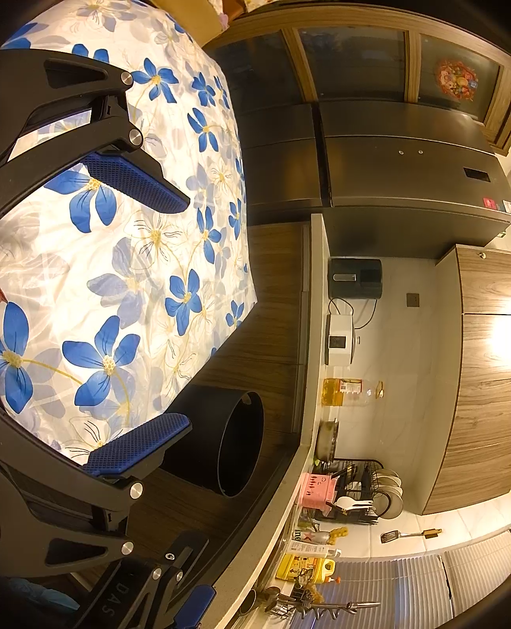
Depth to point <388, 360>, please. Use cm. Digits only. 129.0
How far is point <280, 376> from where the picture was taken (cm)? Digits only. 95.9
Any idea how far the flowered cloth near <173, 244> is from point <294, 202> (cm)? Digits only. 72.7
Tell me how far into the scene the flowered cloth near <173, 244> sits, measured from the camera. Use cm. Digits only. 32.3
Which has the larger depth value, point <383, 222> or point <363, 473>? point <363, 473>
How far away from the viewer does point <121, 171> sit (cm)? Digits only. 6.6
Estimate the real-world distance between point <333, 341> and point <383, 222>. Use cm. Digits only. 61.0
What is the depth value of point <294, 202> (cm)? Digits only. 89.8
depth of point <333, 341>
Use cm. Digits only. 111.2
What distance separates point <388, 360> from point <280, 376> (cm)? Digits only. 78.4
